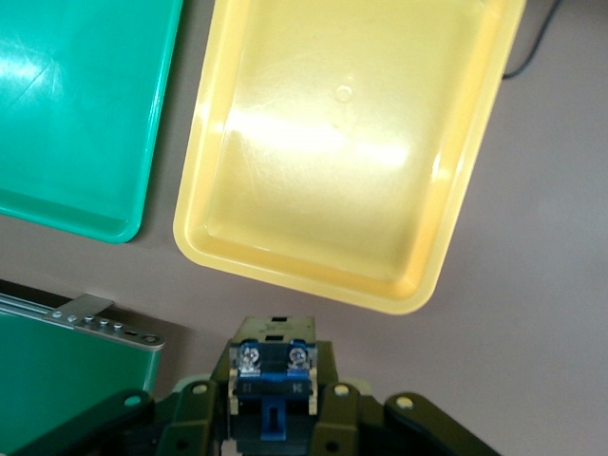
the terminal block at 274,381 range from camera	12.3cm.
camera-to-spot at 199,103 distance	34.3cm.
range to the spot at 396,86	35.5cm.
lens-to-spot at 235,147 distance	37.4cm.
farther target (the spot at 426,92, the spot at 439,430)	The spot at 426,92.
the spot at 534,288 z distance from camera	37.9cm.
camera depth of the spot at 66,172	38.8cm.
